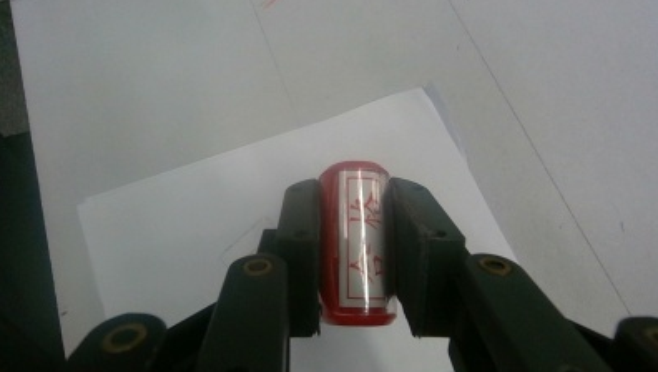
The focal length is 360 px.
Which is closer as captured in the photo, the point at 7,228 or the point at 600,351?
the point at 600,351

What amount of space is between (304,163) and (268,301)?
90 millimetres

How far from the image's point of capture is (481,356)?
65 millimetres

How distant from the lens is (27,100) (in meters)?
0.150

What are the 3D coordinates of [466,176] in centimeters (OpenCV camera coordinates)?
(5.6, -0.4, 14.9)

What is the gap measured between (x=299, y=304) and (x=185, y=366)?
2.5 cm

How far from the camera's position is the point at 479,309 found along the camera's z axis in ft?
0.207

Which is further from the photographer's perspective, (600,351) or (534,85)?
(534,85)

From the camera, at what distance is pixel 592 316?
0.136m

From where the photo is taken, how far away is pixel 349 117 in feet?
0.507

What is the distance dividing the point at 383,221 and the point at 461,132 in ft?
0.266

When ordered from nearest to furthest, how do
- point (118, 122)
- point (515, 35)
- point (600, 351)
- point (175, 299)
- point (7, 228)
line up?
point (600, 351) → point (175, 299) → point (118, 122) → point (515, 35) → point (7, 228)

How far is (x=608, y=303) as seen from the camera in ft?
0.453

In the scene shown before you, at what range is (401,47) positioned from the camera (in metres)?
0.168

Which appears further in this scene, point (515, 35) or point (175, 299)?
point (515, 35)

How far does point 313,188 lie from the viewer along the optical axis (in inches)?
4.07

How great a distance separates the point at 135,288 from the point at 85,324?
0.021m

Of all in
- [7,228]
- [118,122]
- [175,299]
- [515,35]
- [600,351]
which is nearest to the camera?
[600,351]

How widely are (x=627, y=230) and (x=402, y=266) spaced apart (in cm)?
11.8

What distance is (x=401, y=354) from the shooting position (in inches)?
5.00

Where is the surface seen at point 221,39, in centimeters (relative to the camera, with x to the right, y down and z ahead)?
(-4.9, -6.7, 16.4)

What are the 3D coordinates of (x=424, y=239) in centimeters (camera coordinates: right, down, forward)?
(2.0, 1.1, 7.6)

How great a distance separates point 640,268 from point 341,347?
121 mm
